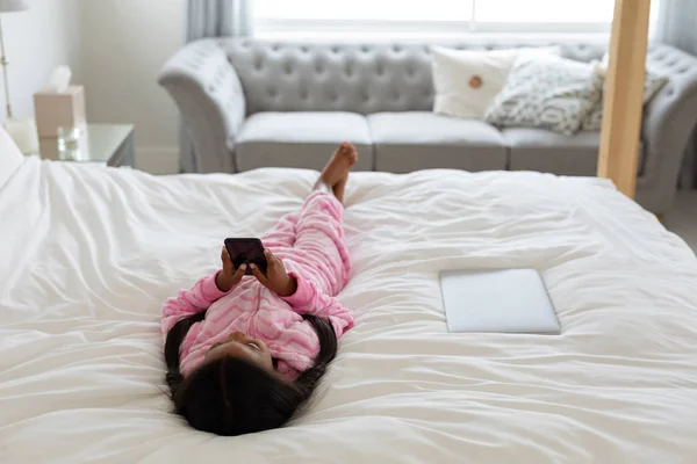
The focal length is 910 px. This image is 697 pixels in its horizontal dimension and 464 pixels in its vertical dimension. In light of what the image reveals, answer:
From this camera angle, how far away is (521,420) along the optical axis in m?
1.48

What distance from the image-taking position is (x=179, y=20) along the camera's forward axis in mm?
4793

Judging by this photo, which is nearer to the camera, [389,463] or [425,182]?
[389,463]

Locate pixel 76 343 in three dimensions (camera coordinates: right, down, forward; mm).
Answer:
(-544, 224, 1810)

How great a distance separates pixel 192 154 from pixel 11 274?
2364mm

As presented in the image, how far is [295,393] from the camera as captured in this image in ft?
5.33

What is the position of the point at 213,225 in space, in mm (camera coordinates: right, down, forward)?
(-375, -18, 2510)

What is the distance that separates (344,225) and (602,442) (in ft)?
3.87

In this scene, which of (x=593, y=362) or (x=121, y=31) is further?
(x=121, y=31)

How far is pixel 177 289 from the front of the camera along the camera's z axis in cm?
210

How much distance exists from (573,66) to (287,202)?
2077mm

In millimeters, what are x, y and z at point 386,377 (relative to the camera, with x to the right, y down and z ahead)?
(69, 268, 1667)

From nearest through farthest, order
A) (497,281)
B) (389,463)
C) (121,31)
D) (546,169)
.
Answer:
(389,463)
(497,281)
(546,169)
(121,31)

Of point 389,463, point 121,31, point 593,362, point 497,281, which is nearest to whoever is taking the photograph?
point 389,463

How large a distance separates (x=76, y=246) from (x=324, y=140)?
1.79 m

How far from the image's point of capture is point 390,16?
193 inches

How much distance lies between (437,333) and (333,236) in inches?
22.1

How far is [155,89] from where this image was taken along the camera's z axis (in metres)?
4.89

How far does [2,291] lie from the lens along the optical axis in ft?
6.58

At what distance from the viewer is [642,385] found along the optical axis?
1.63 meters

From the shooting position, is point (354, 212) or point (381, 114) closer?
point (354, 212)

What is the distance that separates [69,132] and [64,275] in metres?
1.56

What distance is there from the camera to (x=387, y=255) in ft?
7.28
